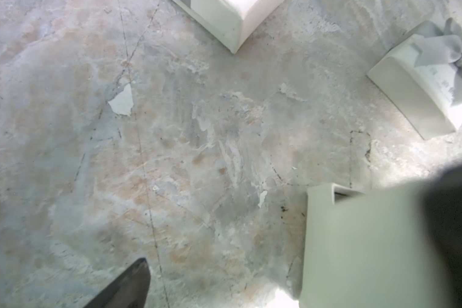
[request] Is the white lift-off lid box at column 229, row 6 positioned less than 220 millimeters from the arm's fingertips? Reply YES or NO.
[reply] YES
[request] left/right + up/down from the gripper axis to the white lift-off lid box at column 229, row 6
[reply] left: 10 millimeters, then up: 105 millimeters
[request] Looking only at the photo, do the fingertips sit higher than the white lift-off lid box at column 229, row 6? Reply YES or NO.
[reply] NO
